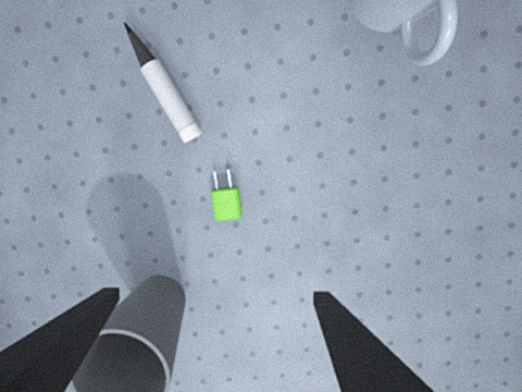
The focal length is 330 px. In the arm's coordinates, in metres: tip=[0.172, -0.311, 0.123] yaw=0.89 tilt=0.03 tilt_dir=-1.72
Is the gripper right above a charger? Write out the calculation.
Charger: at (225, 201)
Going straight down, the gripper lands at: (238, 194)
Offset right in the picture: about -0.012 m
Offset up in the picture: about -0.004 m
Picture right, in the arm's axes = (cos(yaw), sin(yaw)) = (cos(0.89), sin(0.89)) = (0.629, 0.777)
Picture up, in the arm's axes = (-sin(yaw), cos(yaw)) = (-0.777, 0.629)
Move = offset right * picture right + offset up * picture up = -0.012 * (0.629, 0.777) + (-0.004) * (-0.777, 0.629) = (-0.004, -0.012) m
Goal = tip + move = (0.172, -0.311) + (-0.004, -0.012) = (0.168, -0.323) m
Length of the move = sqrt((-0.004)^2 + (-0.012)^2) = 0.013 m
Lined up (within 0.02 m)? 0.013 < 0.02, so yes
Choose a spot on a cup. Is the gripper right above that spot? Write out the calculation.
Cup: at (129, 354)
Going straight down, the gripper lands at: (238, 194)
Offset right in the picture: about -0.096 m
Offset up in the picture: about -0.138 m
Picture right, in the arm's axes = (cos(yaw), sin(yaw)) = (cos(0.89), sin(0.89)) = (0.629, 0.777)
Picture up, in the arm's axes = (-sin(yaw), cos(yaw)) = (-0.777, 0.629)
Move = offset right * picture right + offset up * picture up = -0.096 * (0.629, 0.777) + (-0.138) * (-0.777, 0.629) = (0.047, -0.161) m
Goal = tip + move = (0.172, -0.311) + (0.047, -0.161) = (0.219, -0.472) m
Length of the move = sqrt(0.047^2 + (-0.161)^2) = 0.168 m
Lined up (within 0.02 m)? 0.168 >= 0.02, so no
